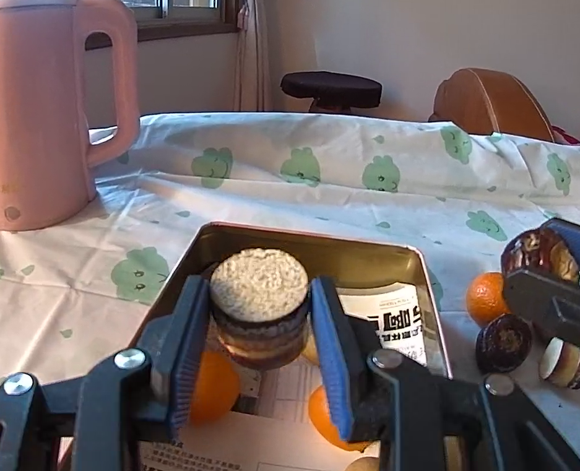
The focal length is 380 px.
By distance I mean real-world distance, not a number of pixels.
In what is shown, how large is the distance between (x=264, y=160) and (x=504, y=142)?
341 mm

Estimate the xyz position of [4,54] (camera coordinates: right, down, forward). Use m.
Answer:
(-0.236, -0.144, 0.219)

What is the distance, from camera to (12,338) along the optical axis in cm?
19.2

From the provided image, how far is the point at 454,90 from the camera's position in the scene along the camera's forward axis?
167.1 cm

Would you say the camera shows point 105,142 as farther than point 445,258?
Yes

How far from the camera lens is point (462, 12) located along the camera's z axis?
6.459 feet

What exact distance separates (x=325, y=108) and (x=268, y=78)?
513 millimetres

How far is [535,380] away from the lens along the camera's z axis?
0.655ft

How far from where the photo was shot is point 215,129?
41.7 centimetres

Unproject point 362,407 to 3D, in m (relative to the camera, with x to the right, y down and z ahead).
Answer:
(0.016, 0.037, 0.075)

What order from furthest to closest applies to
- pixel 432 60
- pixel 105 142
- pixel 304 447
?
1. pixel 432 60
2. pixel 105 142
3. pixel 304 447

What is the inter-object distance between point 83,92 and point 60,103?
0.033 meters

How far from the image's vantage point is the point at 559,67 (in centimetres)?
192.8

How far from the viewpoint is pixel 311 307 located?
0.120 meters

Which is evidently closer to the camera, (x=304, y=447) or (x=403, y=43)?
(x=304, y=447)

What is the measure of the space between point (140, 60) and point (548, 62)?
2.522 metres

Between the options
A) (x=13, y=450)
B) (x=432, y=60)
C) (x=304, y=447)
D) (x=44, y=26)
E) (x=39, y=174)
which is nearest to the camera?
(x=13, y=450)

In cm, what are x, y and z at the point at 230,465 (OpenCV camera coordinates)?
(-2.6, 11.1, 15.6)

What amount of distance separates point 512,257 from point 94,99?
4.715ft

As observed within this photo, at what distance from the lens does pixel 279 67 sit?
2450 millimetres

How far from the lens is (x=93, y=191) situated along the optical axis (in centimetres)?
35.8

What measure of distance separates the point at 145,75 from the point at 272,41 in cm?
119.7

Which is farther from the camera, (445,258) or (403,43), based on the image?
(403,43)
